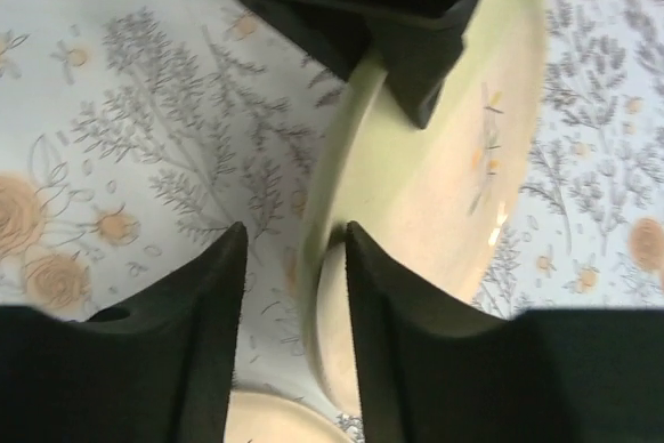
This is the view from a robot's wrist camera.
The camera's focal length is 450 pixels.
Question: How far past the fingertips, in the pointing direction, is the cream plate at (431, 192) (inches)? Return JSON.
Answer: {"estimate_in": 1.1}

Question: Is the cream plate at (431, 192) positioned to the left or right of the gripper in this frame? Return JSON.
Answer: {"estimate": "right"}

